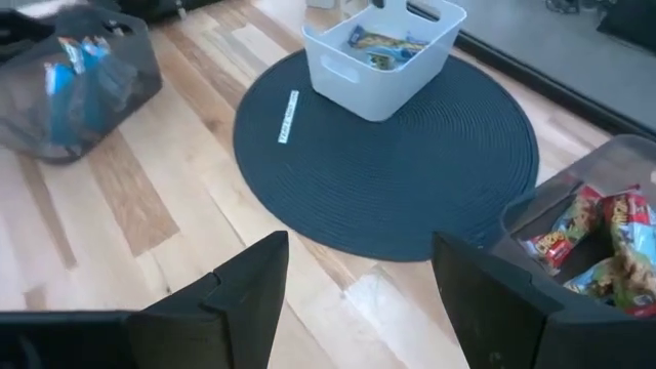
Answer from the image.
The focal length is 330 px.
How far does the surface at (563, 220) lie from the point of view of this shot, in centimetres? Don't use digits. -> thirty-two centimetres
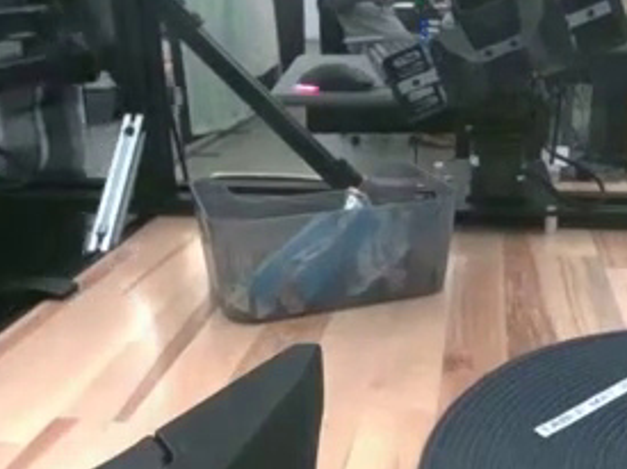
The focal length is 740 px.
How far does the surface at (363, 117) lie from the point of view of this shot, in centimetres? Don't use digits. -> one hundred fourteen centimetres
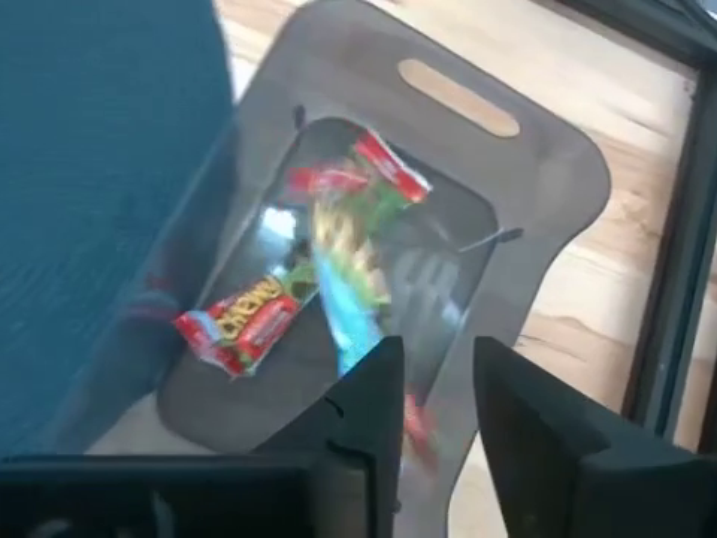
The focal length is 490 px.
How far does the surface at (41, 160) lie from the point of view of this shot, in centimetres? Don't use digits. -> twenty-three centimetres
